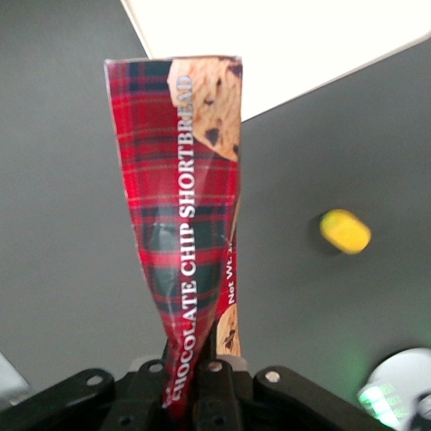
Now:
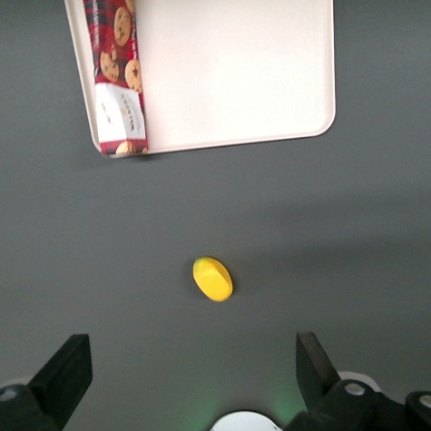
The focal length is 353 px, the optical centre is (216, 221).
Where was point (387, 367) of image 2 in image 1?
out of view
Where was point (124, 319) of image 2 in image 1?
[258, 301]
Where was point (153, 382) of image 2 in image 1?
[300, 352]
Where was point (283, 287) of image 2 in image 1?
[417, 217]
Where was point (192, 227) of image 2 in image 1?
[309, 184]
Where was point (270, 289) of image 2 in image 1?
[404, 224]
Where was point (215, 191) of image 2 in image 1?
[326, 138]
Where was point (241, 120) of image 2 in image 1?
[339, 50]
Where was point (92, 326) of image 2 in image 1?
hidden
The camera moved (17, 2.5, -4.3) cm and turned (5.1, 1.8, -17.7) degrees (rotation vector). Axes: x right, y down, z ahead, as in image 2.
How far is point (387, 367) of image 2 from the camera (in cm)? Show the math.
Same point in image 1: out of view, so can't triangulate
Depth by eye ≈ 65.2 cm
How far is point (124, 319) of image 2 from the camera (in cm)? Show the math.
Same point in image 1: (258, 301)
Lens distortion: small
With the camera's turn undone = (258, 301) rotated by (-5.1, -1.8, 17.7) degrees = (216, 342)
Disparity in x = 216 − 124 = 92 px
Pixels from centre = 216 − 216 = 0 px
Depth = (focal length × move right − pixels from centre × move ahead) / disparity = (353 × 17 − 0 × (-4.3)) / 92 = (6001 − 0) / 92 = 6001 / 92 = 65.2 cm
